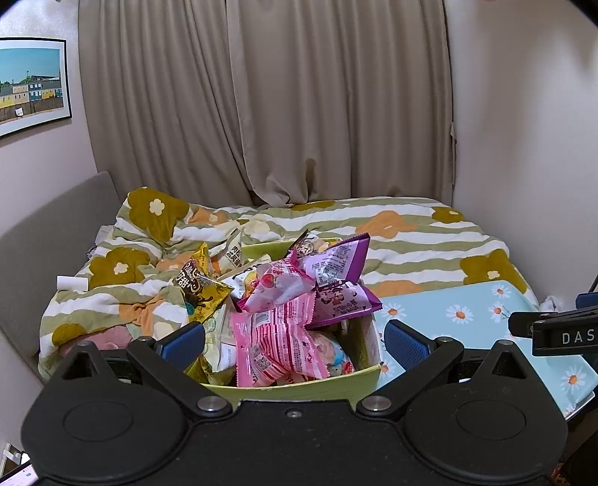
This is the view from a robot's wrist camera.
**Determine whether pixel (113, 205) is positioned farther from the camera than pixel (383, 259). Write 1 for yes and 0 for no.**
1

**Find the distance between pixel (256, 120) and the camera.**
50 inches

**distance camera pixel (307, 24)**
41 inches

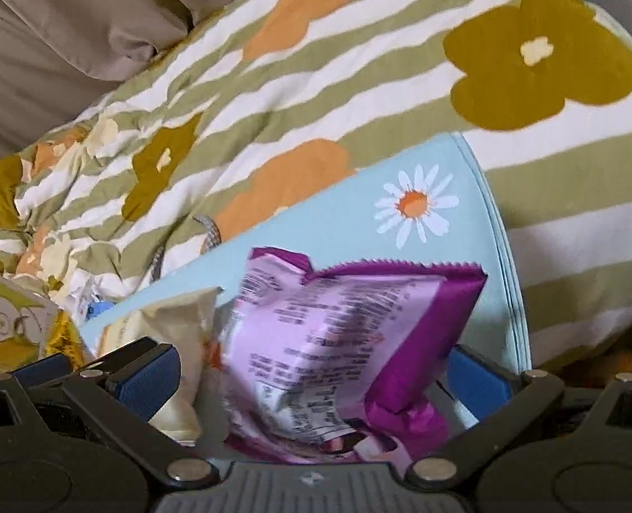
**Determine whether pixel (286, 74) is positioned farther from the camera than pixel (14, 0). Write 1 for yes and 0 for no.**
0

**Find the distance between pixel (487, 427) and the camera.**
3 inches

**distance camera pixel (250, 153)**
25 inches

